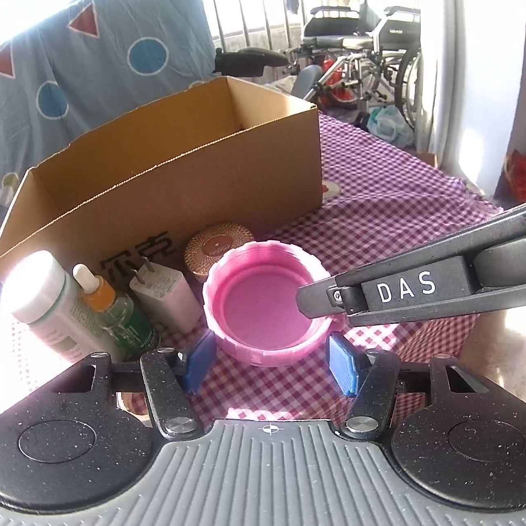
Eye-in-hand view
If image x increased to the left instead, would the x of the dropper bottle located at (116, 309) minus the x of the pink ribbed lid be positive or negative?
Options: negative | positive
positive
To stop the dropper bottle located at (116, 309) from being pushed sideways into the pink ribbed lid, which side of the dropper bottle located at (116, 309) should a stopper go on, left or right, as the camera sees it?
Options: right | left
right
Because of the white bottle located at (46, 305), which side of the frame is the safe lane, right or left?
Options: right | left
right
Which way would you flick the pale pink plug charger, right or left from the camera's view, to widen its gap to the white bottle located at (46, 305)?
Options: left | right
right
